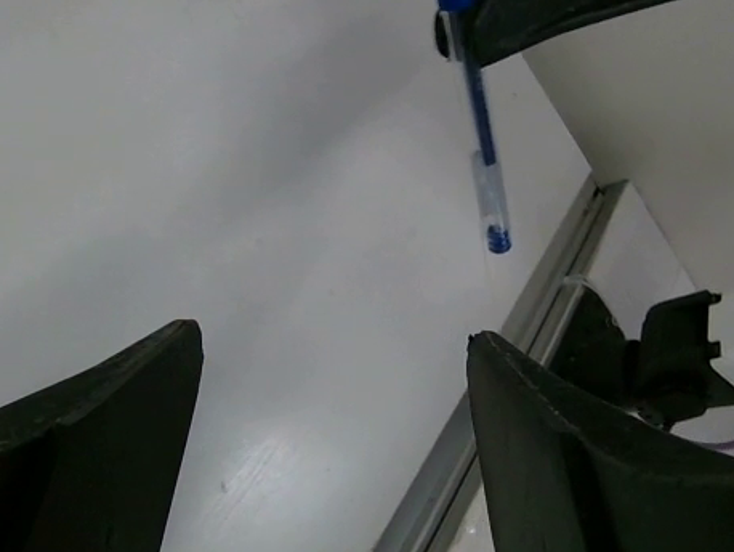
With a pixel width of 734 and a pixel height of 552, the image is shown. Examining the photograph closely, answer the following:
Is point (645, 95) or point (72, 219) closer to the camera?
point (72, 219)

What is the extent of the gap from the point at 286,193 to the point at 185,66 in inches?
4.09

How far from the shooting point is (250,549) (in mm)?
352

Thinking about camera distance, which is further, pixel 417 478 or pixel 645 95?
pixel 645 95

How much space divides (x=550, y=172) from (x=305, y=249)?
1.139ft

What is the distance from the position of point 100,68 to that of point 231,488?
10.01 inches

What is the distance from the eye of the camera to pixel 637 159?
29.21 inches

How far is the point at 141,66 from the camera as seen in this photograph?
0.381 meters

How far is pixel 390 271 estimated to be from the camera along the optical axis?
0.476m

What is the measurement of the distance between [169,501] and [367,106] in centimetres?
42.1

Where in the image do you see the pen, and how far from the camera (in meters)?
(463, 55), 0.173 meters

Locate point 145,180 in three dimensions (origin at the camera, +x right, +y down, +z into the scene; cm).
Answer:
(-13.0, -5.6, 36.4)

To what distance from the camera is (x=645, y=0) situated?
0.183 metres

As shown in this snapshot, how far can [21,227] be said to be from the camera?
31.4 centimetres

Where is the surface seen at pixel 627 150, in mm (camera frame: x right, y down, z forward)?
(306, -148, 741)

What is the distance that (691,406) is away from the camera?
472 mm

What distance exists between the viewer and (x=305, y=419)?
396 mm

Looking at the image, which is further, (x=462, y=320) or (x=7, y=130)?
(x=462, y=320)
